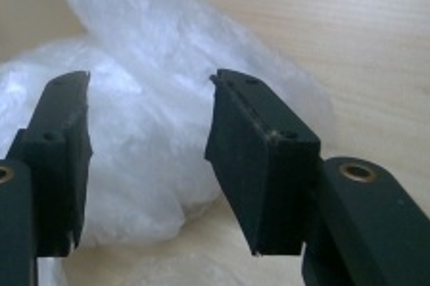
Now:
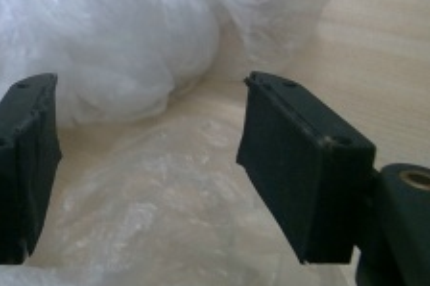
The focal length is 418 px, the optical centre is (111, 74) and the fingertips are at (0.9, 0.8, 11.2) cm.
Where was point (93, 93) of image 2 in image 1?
[113, 225]
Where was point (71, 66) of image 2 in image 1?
[96, 191]
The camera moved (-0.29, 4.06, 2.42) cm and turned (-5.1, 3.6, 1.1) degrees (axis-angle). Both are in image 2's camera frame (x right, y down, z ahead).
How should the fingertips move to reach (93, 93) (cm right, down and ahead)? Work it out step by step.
In image 1: (113, 225)
Lens distortion: small
With the camera's turn undone = (113, 225) rotated by (5.1, -3.6, -1.1) degrees = (89, 185)
Parallax in y = 185 - 93 = 92 px
Pixels from centre = 185 - 74 = 111 px
Depth = (focal length × move down - pixels from centre × move ahead) / parallax = (418 × 4.06 - 111 × 2.42) / 92 = (1697.08 - 268.62) / 92 = 1428.46 / 92 = 15.5 cm
Right of the camera = (x - centre x) × depth / focal length = (93 - 111) × 15.5 / 418 = -0.7 cm
Down from the camera = (y - centre y) × depth / focal length = (93 - 74) × 15.5 / 418 = 0.7 cm
From the fingertips = (right, down, depth) - fingertips = (-0.7, 0.7, 15.5) - (0.9, 0.8, 11.2) = (-1.6, -0.1, 4.3) cm
Between the fingers? no
